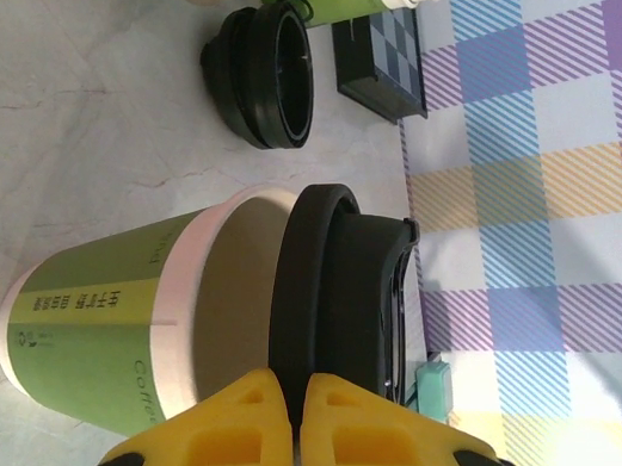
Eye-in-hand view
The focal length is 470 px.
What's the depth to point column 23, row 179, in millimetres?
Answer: 182
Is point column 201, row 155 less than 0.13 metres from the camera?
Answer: No
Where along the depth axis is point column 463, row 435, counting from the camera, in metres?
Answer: 0.068
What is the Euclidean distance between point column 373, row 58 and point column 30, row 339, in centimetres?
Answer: 39.3
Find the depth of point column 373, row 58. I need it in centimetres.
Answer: 45.0
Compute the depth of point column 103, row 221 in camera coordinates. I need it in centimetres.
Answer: 21.3
